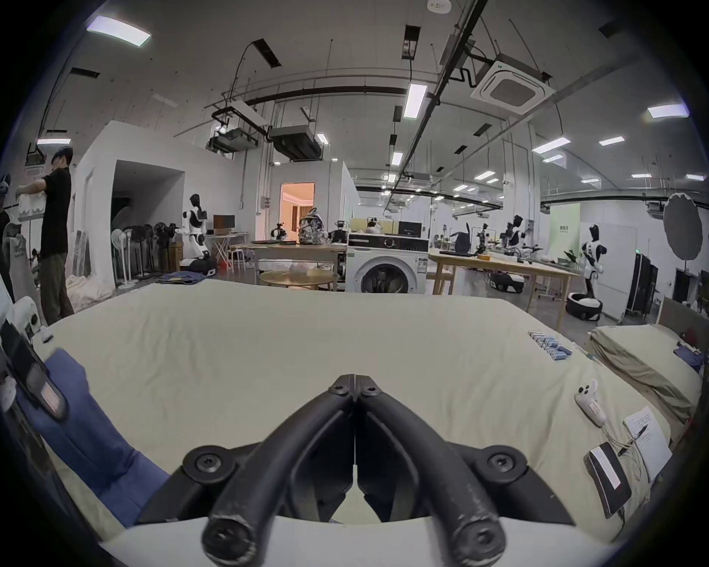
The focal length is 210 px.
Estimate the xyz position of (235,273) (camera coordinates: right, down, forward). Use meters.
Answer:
(-2.443, -0.207, 3.891)

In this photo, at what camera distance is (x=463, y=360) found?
1.557 feet

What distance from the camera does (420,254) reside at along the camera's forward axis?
1.45m

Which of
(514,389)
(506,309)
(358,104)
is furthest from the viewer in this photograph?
(358,104)

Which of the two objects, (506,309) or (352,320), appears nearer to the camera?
(352,320)

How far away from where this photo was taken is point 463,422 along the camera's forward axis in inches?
11.27

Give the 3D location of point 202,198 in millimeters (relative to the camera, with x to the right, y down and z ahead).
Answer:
(-3898, -2172, 4215)

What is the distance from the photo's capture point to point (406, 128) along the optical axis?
655.7 cm

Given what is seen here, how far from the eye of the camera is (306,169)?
5.93 metres

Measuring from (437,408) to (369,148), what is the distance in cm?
951.8

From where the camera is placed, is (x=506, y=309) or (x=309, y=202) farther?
(x=309, y=202)

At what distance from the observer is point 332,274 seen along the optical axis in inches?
74.27

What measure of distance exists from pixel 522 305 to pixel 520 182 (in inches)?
179.42

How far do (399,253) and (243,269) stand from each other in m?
3.91

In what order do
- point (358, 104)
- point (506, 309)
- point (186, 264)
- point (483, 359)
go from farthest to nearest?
point (358, 104)
point (186, 264)
point (506, 309)
point (483, 359)

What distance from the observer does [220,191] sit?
15.782 ft

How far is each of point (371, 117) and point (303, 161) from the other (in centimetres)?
305.9

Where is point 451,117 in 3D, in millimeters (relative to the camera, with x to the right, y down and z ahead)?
(3301, -5676, 5256)

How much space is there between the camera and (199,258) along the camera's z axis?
3204mm

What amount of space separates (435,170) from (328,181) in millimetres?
4959

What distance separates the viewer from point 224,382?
0.35 metres

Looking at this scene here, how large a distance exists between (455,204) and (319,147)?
219.43 inches

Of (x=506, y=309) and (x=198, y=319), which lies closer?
(x=198, y=319)
